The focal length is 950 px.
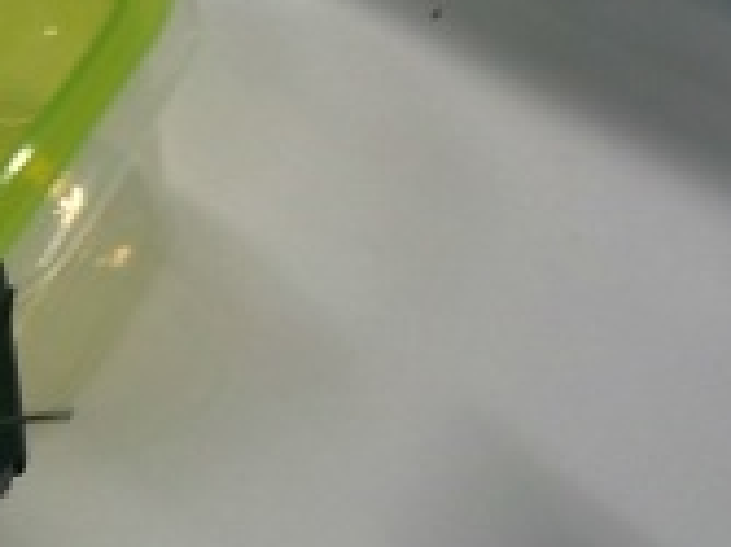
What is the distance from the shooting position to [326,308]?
0.17 meters

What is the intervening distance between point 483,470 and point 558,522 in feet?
0.05

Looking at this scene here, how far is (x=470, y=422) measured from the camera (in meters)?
0.16

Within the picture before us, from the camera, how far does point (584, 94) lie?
190 millimetres

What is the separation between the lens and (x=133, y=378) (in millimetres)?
169

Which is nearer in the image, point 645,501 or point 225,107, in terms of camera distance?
point 645,501

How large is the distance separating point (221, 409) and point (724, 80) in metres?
0.12

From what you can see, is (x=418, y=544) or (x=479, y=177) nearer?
(x=418, y=544)

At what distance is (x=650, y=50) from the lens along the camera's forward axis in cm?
19.4

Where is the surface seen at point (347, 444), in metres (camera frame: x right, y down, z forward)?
(-0.003, 0.028, 0.159)

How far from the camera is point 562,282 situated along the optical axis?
170 millimetres

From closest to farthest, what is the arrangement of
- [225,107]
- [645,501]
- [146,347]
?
[645,501] < [146,347] < [225,107]

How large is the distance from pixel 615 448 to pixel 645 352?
1.8 cm

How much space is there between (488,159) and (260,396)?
0.208 feet

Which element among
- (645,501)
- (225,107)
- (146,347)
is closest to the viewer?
(645,501)

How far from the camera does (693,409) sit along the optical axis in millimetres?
156

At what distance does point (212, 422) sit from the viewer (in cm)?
16.4

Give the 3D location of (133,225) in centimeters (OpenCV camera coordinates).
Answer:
(-4.5, -0.9, 18.6)

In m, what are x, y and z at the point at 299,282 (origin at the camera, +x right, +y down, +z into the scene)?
(-0.012, 0.002, 0.176)

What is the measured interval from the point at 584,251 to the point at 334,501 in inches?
2.47

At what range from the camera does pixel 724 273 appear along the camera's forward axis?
6.59 inches

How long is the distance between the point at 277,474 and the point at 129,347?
0.04 meters
